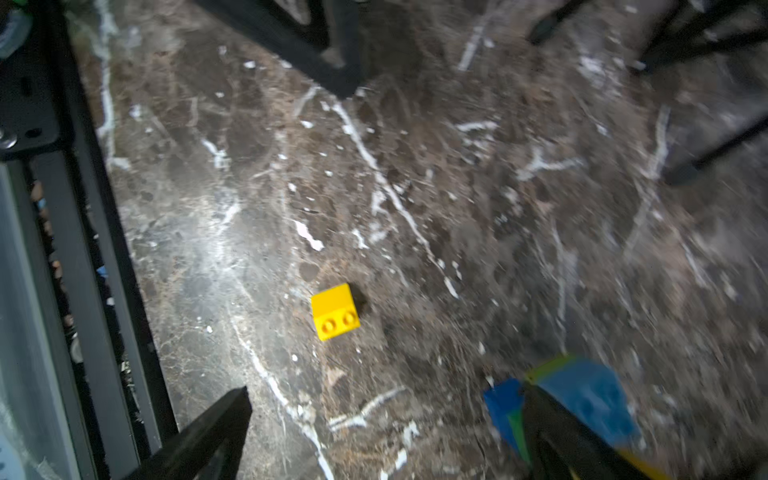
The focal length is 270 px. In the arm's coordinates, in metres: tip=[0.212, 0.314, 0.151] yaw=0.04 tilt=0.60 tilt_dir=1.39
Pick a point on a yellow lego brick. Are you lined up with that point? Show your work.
Yellow lego brick: pixel (334, 312)
Spot straight below the gripper: (357, 330)
Offset right in the image ≈ -0.019 m
Offset up in the image ≈ 0.017 m
Image right, in the arm's axes = (cos(yaw), sin(yaw)) = (cos(0.04), sin(0.04)) = (0.999, 0.040)
Image up, in the arm's axes = (-sin(yaw), cos(yaw)) = (-0.040, 0.999)
Move = offset right × image right + offset up × image up = -0.019 × (0.999, 0.040) + 0.017 × (-0.040, 0.999) = (-0.020, 0.016) m
Target = tip + move = (0.212, 0.314) + (-0.020, 0.016) = (0.192, 0.330) m
Distance to move = √((-0.020)² + 0.016²) = 0.026 m
Lined up (within 0.02 m)? 0.026 ≥ 0.02, so no
